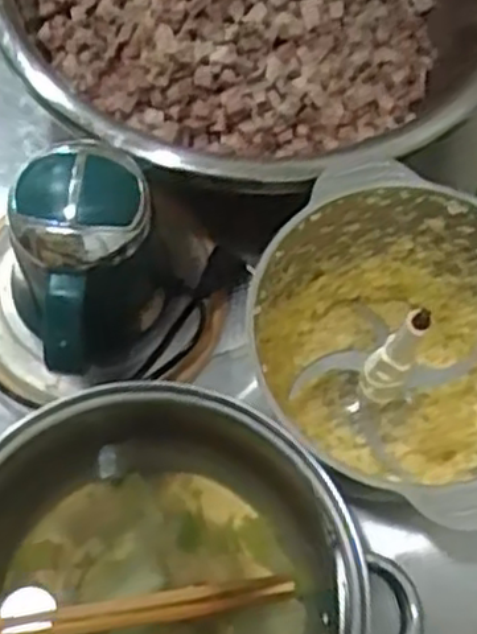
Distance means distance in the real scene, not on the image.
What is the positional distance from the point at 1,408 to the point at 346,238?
10.35 inches

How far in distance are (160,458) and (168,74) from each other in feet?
0.890

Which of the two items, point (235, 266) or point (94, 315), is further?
point (235, 266)

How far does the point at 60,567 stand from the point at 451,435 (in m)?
0.271

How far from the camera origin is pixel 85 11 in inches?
26.16

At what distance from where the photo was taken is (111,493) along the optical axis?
59.4 cm

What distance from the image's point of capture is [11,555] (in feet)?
1.947

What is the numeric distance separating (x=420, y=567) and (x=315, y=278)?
204mm

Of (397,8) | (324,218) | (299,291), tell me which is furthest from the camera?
(397,8)

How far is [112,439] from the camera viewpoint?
58.2 centimetres

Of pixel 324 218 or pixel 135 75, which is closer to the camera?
pixel 324 218

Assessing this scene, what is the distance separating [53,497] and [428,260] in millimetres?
293

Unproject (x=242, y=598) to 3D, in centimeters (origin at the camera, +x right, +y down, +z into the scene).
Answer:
(0.2, 17.1, 56.5)

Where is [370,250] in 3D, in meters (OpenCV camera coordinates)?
(0.090, -0.046, 0.620)

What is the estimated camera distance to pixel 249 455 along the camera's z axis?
572 millimetres

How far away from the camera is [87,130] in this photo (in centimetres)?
56.6

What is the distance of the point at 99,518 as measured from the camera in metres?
0.594

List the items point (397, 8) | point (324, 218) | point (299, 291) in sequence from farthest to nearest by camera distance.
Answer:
point (397, 8) → point (299, 291) → point (324, 218)

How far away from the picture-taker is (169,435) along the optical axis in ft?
1.912

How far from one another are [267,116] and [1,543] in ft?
1.129

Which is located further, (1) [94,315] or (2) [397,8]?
(2) [397,8]

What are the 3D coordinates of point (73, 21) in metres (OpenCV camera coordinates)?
(-0.124, -0.222, 0.665)

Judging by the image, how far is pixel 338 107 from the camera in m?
0.655
